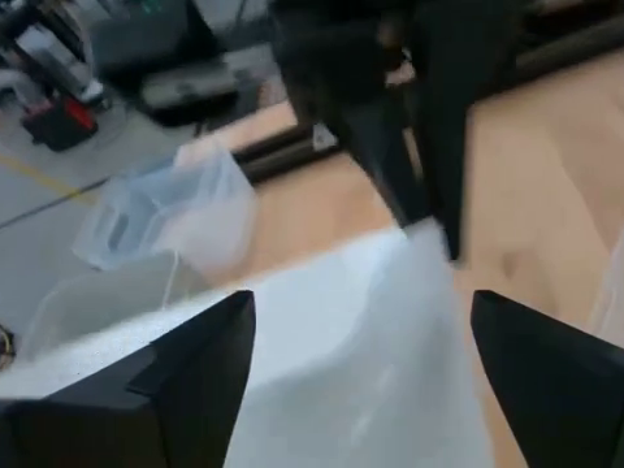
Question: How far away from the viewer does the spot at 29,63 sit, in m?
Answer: 2.859 m.

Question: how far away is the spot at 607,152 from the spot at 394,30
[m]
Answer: 0.319 m.

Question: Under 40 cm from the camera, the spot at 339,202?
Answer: Nope.

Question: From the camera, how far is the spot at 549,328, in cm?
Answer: 7.9 cm.

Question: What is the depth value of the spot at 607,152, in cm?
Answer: 35.7 cm.

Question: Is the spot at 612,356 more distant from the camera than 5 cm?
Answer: Yep.

